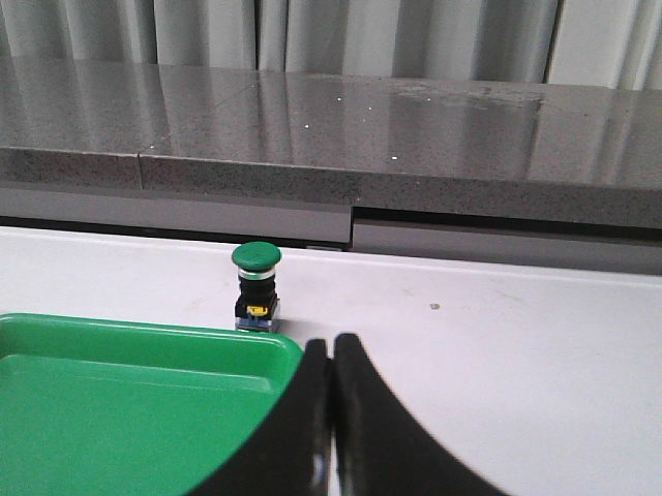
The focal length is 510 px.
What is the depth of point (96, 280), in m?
0.49
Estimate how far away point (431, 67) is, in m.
1.01
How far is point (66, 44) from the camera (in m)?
1.09
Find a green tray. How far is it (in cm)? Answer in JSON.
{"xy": [116, 407], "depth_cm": 34.6}
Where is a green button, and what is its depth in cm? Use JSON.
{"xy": [256, 255], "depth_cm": 39.0}
